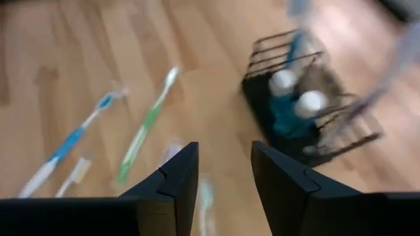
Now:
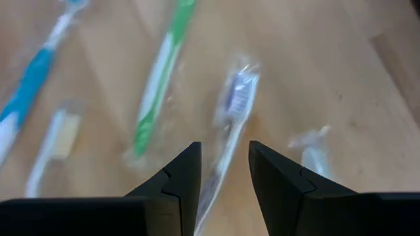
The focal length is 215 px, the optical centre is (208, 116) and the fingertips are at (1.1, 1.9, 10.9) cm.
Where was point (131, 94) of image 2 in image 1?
[120, 151]
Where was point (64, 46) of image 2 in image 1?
[90, 127]
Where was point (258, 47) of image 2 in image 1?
[184, 134]
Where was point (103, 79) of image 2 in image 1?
[107, 144]
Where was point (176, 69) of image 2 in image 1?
[144, 141]
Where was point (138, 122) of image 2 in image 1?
[122, 165]
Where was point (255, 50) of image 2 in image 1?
[182, 135]
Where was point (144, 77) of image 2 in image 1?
[128, 143]
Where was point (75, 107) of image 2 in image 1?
[90, 156]
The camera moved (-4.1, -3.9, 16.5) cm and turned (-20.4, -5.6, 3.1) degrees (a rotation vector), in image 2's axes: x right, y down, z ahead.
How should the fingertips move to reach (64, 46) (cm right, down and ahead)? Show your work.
Same point in image 1: (90, 127)
Lens distortion: small
Without the rotation = (90, 127) rotated by (20.4, 5.6, -3.1) degrees = (111, 56)
Disparity in x = 111 − 64 = 47 px
Pixels from centre = 111 − 208 = -97 px
Depth = (focal length × move right − pixels from centre × move ahead) ÷ disparity = (215 × (-4.1) − (-97) × 16.5) ÷ 47 = (-881.5 − (-1600.5)) ÷ 47 = 719 ÷ 47 = 15.3 cm
Right of the camera ≈ -10.4 cm
Down from the camera ≈ -5.0 cm
From the fingertips = (right, down, depth) − fingertips = (-10.4, -5.0, 15.3) − (1.1, 1.9, 10.9) = (-11.5, -6.9, 4.4) cm
Between the fingers? no
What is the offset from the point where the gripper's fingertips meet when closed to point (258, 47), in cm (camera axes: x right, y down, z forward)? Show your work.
Same point in image 1: (184, 134)
Lens distortion: small
Without the rotation = (184, 134) rotated by (20.4, 5.6, -3.1) degrees = (204, 57)
Disparity in x = 204 − 258 = -54 px
Pixels from centre = 204 − 208 = -4 px
Depth = (focal length × move right − pixels from centre × move ahead) ÷ disparity = (215 × (-4.1) − (-4) × 16.5) ÷ (-54) = (-881.5 − (-66)) ÷ (-54) = -815.5 ÷ (-54) = 15.1 cm
Right of the camera = (x − centre x) × depth ÷ focal length = (258 − 208) × 15.1 ÷ 215 = 3.5 cm
Down from the camera = (y − centre y) × depth ÷ focal length = (47 − 116) × 15.1 ÷ 215 = -4.8 cm
From the fingertips = (right, down, depth) − fingertips = (3.5, -4.8, 15.1) − (1.1, 1.9, 10.9) = (2.4, -6.7, 4.2) cm
Between the fingers? no
